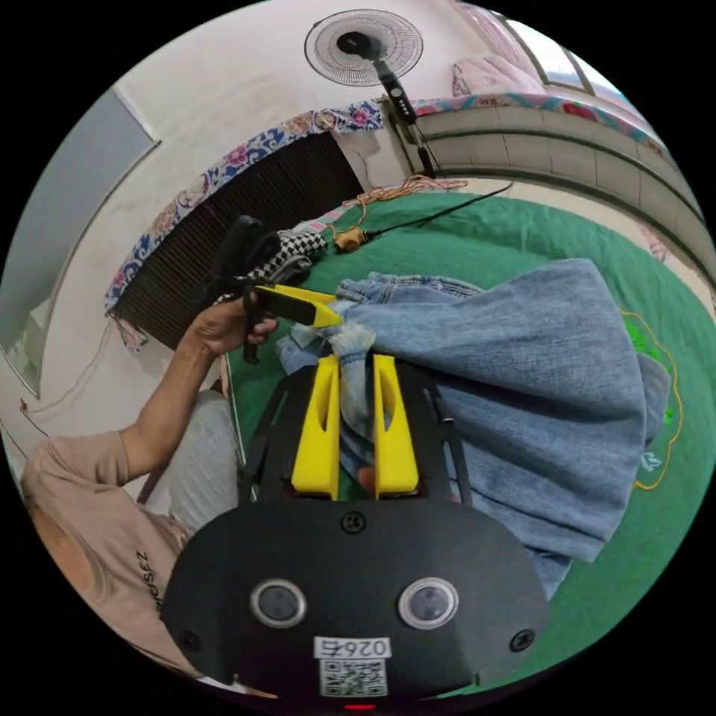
| nearer to lens (the surface at (346, 265) / the surface at (206, 249)) | The surface at (346, 265). |
| true distance the surface at (206, 249) to the surface at (241, 413) | 41.3 inches. |
| lens-to-surface at (241, 413) distance | 16.5 inches. |
| depth of the surface at (418, 221) | 21.7 inches. |
| depth to the surface at (437, 242) | 17.9 inches. |
| camera-to-surface at (203, 242) distance | 33.3 inches. |
| the surface at (346, 265) distance from the surface at (468, 201) | 17.3 inches. |
| measured distance the surface at (203, 242) to the surface at (437, 242) | 46.5 inches. |
